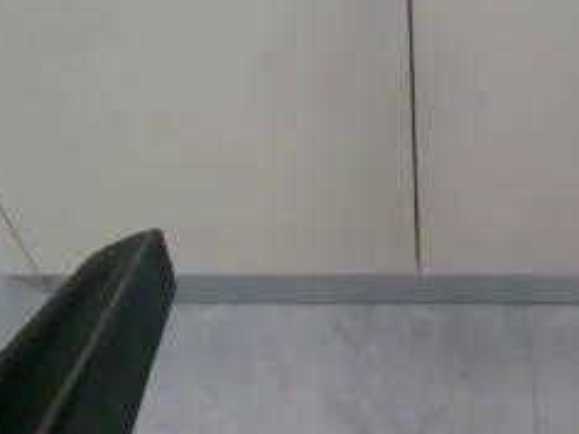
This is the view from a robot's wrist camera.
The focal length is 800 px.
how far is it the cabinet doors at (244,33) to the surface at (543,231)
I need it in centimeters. I'd say 35.9cm.
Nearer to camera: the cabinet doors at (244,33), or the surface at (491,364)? Pretty sure it's the cabinet doors at (244,33).
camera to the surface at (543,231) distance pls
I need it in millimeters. It's roughly 798mm from the lens.
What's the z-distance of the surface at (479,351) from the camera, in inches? It's about 36.8in away.
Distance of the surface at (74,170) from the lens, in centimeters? The depth is 82.1cm.
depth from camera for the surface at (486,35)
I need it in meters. 0.646m.
